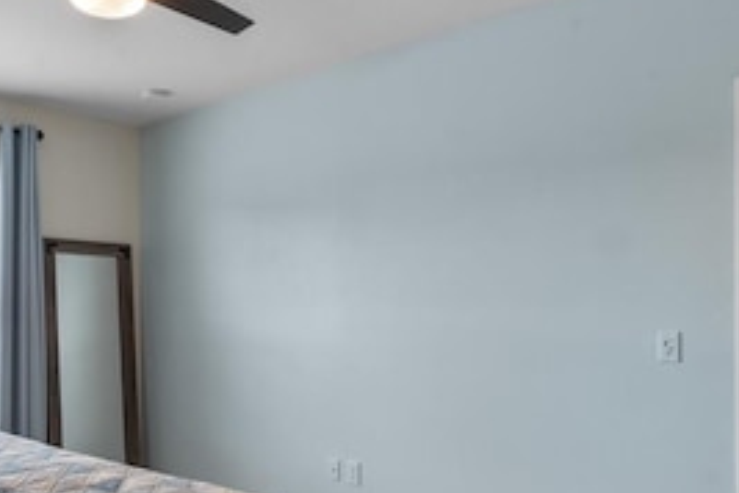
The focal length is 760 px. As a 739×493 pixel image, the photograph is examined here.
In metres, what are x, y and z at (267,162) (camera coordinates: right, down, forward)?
(-0.61, -0.47, 4.32)

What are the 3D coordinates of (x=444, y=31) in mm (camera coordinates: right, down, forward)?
(306, -967, 3654)

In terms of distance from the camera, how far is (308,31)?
140 inches

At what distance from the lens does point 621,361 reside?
3.14 m

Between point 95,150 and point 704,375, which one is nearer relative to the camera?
point 704,375

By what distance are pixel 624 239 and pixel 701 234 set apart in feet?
0.90

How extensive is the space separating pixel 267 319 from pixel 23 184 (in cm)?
161

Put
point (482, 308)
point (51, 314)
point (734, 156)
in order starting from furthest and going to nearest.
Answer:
1. point (51, 314)
2. point (482, 308)
3. point (734, 156)

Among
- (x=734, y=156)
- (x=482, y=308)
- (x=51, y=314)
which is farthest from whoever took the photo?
(x=51, y=314)

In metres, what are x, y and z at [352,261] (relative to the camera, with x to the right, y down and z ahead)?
(-0.11, 0.09, 3.92)

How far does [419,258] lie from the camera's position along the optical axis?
12.1 ft

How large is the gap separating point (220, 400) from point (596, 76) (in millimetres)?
2669

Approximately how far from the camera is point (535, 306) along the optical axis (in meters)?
3.36

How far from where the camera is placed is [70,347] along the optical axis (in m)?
4.46

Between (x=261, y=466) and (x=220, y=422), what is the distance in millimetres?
403

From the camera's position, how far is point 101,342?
4.64 m

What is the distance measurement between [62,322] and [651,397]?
3.24m

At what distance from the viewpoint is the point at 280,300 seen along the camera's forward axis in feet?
13.8

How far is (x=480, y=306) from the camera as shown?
11.5 ft

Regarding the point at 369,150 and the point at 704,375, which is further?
the point at 369,150

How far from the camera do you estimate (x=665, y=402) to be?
302 centimetres

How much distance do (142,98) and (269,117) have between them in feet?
2.54

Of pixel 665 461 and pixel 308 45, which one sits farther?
pixel 308 45
